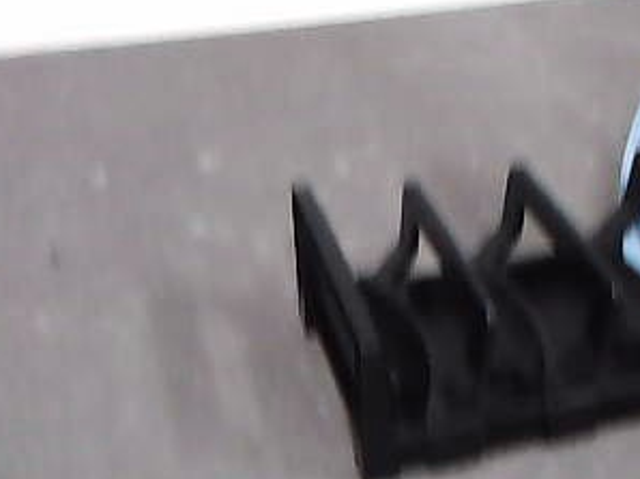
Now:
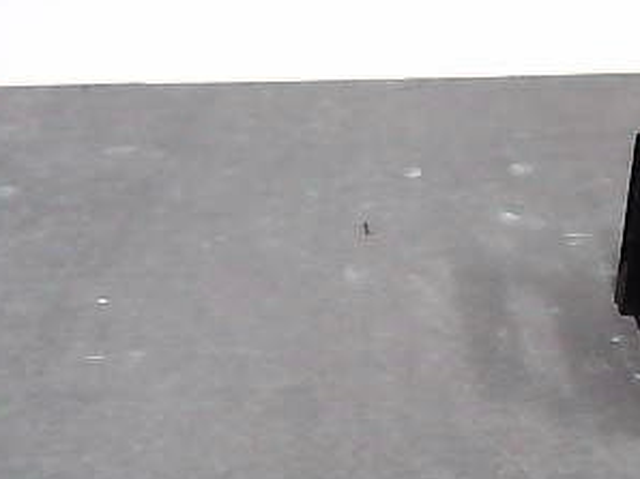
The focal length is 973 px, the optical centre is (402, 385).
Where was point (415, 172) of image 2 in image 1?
[101, 179]
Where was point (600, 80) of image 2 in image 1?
[282, 37]
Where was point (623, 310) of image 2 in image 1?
[307, 336]
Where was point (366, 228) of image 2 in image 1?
[54, 259]
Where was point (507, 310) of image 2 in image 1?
[200, 345]
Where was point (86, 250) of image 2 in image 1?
out of view
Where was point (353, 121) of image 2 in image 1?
[30, 114]
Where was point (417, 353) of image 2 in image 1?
[115, 410]
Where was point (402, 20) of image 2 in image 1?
out of view
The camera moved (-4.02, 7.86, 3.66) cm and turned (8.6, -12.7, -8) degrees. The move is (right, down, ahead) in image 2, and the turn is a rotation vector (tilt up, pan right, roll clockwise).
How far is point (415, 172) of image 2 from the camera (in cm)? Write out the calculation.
Same point in image 1: (101, 179)
Lens distortion: small
Corrected for the turn = (101, 179) rotated by (-8.6, 12.7, 8) degrees = (349, 310)
Disparity in y = 310 - 172 = 138 px
Pixels from centre = 310 - 385 = -75 px
Depth = (focal length * move down - pixels from centre * move ahead) / disparity = (973 * 7.86 - (-75) * 3.66) / 138 = (7647.78 - (-274.5)) / 138 = 7922.28 / 138 = 57.4 cm
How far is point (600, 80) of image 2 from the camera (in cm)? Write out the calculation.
Same point in image 1: (282, 37)
Lens distortion: small
Corrected for the turn = (282, 37) rotated by (-8.6, 12.7, 8) degrees = (537, 196)
Disparity in y = 196 - 80 = 116 px
Pixels from centre = 196 - 385 = -189 px
Depth = (focal length * move down - pixels from centre * move ahead) / disparity = (973 * 7.86 - (-189) * 3.66) / 116 = (7647.78 - (-691.74)) / 116 = 8339.52 / 116 = 71.9 cm
